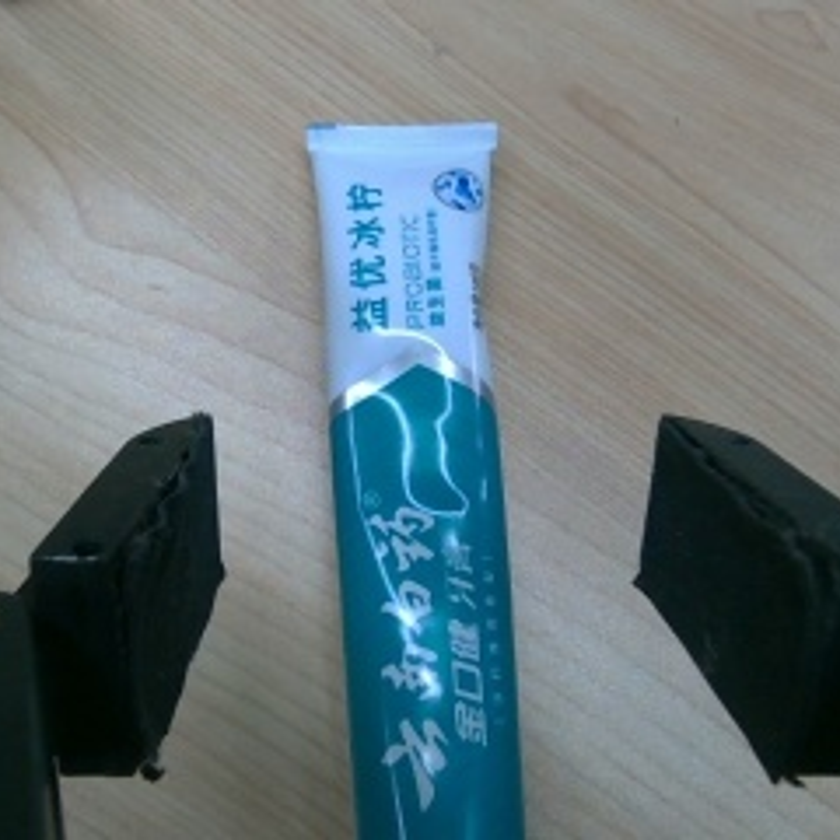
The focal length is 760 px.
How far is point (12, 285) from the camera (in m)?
0.179
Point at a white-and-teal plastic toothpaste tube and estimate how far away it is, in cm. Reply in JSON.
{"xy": [400, 173], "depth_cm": 17.5}
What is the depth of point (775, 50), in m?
0.207
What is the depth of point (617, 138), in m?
0.197
